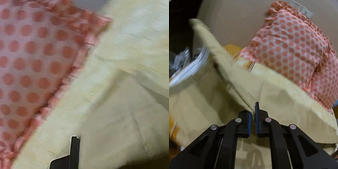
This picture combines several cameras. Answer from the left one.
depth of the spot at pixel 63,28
I'd estimate 443mm.
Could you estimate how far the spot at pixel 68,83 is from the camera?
423mm, roughly.
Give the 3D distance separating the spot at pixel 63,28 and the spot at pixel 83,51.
Roughly 73mm in a straight line.
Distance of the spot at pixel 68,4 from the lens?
Approximately 483mm.
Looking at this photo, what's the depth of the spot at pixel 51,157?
It's roughly 285mm from the lens.
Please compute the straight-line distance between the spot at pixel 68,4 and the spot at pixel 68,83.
Looks like 218mm.
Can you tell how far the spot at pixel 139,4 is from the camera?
Estimated at 328mm.
